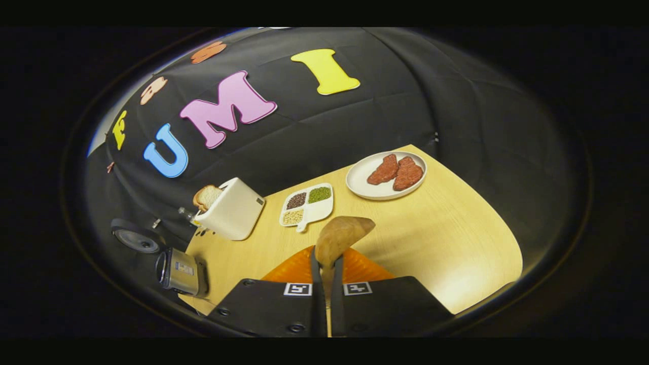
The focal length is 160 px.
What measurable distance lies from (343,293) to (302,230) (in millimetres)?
260

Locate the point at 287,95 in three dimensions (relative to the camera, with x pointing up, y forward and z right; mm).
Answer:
(367, 383, -121)

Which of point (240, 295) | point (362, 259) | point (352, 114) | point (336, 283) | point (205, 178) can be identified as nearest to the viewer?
point (240, 295)

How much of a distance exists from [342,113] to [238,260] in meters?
0.620

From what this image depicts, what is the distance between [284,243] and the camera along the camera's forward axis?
1.059 ft

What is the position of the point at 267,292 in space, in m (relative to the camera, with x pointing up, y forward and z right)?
(-0.060, 0.061, -0.031)

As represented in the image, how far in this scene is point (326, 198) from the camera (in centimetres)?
36.5

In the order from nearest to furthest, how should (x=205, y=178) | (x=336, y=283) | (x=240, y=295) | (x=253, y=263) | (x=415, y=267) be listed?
(x=240, y=295) < (x=336, y=283) < (x=415, y=267) < (x=253, y=263) < (x=205, y=178)

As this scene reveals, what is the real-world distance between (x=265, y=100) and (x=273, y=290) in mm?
553

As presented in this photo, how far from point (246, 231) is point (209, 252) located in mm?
303

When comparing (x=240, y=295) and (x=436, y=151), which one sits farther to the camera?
(x=436, y=151)

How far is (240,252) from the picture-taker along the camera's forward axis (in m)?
0.369

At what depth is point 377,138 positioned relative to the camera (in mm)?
523

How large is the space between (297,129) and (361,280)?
20.74 inches

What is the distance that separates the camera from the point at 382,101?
16.26 inches

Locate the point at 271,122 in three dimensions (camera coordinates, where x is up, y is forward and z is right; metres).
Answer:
(0.282, 0.452, -0.185)

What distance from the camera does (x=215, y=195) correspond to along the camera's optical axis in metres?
0.357

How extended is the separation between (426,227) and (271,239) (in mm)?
345

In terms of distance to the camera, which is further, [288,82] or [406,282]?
[288,82]

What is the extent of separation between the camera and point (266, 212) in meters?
0.465

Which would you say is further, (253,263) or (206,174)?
(206,174)

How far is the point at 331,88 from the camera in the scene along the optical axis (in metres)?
0.377

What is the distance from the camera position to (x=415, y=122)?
46.7cm
